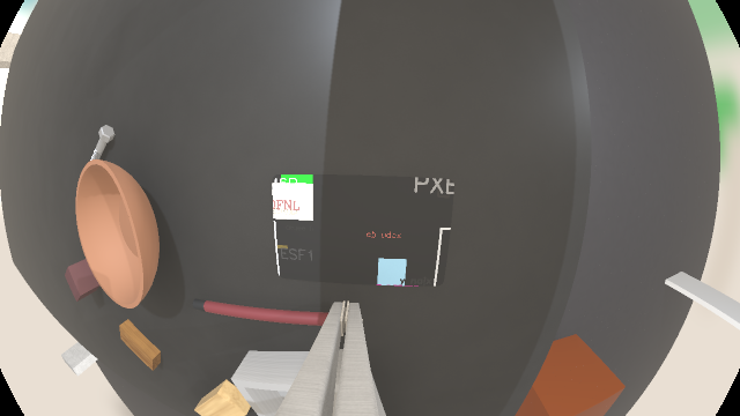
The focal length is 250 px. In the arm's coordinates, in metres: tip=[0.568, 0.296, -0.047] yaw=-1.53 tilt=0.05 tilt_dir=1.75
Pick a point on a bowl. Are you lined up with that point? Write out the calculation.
Bowl: pixel (117, 232)
Spot straight below the gripper: (347, 303)
Offset right in the image ≈ -0.180 m
Offset up in the image ≈ 0.031 m
Image right, in the arm's axes = (cos(yaw), sin(yaw)) = (cos(-1.53), sin(-1.53)) = (0.041, -0.999)
Image up, in the arm's axes = (-sin(yaw), cos(yaw)) = (0.999, 0.041)
Move = offset right · image right + offset up · image up = -0.180 · (0.041, -0.999) + 0.031 · (0.999, 0.041) = (0.024, 0.181) m
Target = tip + move = (0.568, 0.296) + (0.024, 0.181) = (0.592, 0.477) m
Distance to move = √(0.024² + 0.181²) = 0.183 m
Lined up (within 0.02 m)? 0.183 ≥ 0.02, so no
